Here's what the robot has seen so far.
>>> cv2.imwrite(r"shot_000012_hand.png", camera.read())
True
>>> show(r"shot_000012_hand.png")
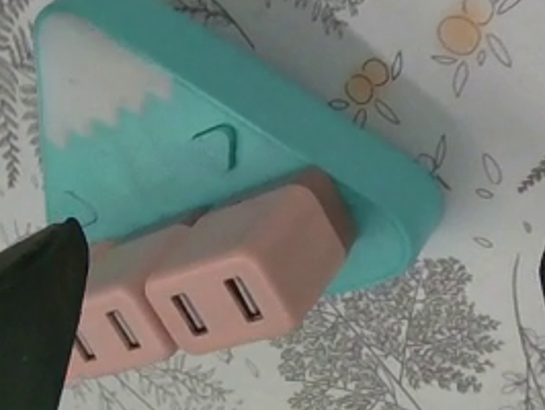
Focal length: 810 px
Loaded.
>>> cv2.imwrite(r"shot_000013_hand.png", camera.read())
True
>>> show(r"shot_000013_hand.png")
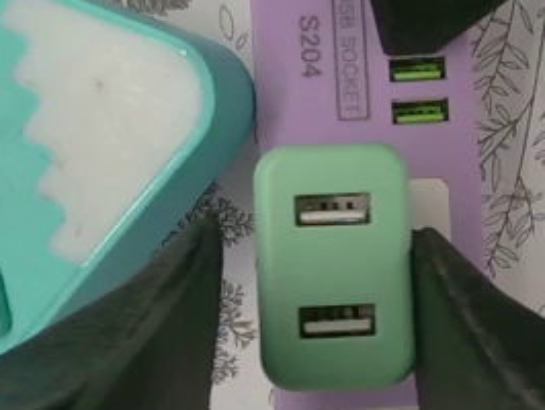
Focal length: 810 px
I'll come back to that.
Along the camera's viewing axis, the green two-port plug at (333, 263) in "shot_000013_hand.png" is 13.1 centimetres out.
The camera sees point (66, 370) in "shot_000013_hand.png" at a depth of 8.4 centimetres.
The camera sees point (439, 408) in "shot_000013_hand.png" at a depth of 10.2 centimetres.
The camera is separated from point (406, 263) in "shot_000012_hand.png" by 23.0 centimetres.
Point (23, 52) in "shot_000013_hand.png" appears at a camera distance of 16.6 centimetres.
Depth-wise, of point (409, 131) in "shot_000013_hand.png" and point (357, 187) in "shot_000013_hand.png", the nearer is point (357, 187) in "shot_000013_hand.png".
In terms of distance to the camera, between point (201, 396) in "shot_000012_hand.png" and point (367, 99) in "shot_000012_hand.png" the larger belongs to point (201, 396) in "shot_000012_hand.png".
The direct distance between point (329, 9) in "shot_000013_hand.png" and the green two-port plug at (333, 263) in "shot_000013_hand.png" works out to 7.0 centimetres.
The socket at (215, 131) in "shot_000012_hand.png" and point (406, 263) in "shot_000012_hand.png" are 6.6 centimetres apart.
